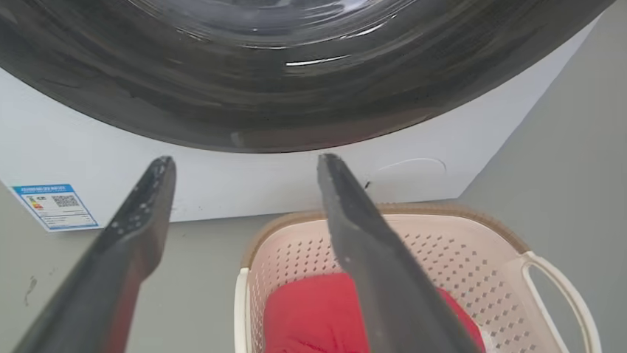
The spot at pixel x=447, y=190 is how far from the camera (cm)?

58.8 centimetres.

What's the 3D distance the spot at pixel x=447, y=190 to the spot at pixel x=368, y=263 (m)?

0.544 metres.

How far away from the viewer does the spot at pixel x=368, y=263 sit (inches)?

3.1 inches.

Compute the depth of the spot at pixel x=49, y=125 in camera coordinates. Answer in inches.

12.6 inches.

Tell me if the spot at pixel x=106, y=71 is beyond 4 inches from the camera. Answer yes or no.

Yes.

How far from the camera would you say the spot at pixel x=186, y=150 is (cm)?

39.0 centimetres.

